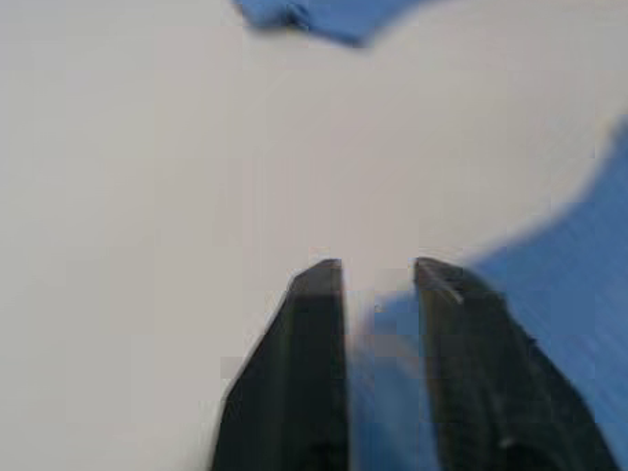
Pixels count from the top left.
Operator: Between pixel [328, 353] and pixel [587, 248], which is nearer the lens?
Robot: pixel [328, 353]
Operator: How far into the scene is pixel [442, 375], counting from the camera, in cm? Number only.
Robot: 8.0
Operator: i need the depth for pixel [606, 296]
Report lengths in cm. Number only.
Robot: 15.5
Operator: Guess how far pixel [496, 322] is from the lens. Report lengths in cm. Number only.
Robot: 7.4
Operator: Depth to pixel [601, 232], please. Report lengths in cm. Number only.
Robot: 17.4
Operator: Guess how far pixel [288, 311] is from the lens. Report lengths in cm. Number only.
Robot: 7.8
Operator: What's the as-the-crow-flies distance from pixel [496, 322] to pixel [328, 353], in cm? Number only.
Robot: 2.4
